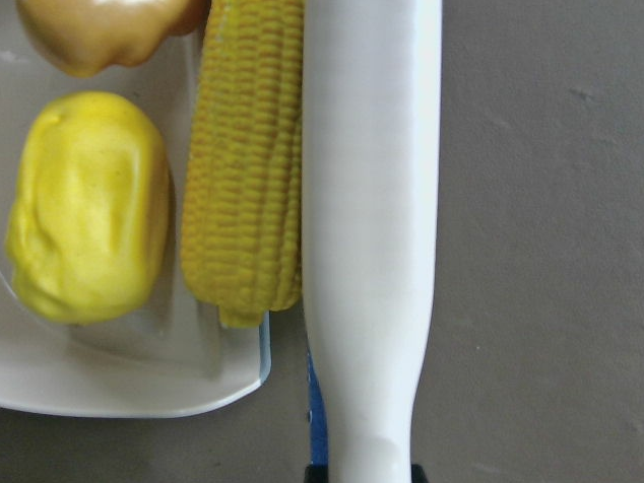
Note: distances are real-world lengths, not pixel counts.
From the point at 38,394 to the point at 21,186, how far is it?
93 millimetres

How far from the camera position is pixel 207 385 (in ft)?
0.730

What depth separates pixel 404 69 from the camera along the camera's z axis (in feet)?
0.341

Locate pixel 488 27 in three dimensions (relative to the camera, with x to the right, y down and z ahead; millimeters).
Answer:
(67, -86, 189)

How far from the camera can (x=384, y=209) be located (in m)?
0.102

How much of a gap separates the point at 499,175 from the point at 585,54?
0.182 ft

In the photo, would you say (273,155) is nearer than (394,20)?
No

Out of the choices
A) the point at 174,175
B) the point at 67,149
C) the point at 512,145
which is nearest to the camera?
the point at 67,149

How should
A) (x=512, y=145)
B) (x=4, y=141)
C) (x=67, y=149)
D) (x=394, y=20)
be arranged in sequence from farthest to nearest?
(x=4, y=141)
(x=512, y=145)
(x=67, y=149)
(x=394, y=20)

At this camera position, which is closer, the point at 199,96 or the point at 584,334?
the point at 199,96

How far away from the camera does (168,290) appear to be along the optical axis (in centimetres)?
22.7

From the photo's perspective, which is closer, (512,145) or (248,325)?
(248,325)

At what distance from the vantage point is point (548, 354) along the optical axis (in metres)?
0.193

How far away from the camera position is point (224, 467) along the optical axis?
23.0cm

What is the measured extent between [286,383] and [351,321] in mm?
129

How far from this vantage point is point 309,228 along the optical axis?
11.0 centimetres

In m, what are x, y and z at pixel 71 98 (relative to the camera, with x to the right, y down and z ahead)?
(-0.096, -0.055, 0.179)

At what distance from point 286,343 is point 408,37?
15.1 cm

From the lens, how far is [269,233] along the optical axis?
135mm

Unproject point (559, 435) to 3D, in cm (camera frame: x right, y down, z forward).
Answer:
(9.8, 8.0, 19.4)

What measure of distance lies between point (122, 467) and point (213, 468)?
0.052 meters

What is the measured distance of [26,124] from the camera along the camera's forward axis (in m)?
0.240

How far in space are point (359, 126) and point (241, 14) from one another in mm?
61
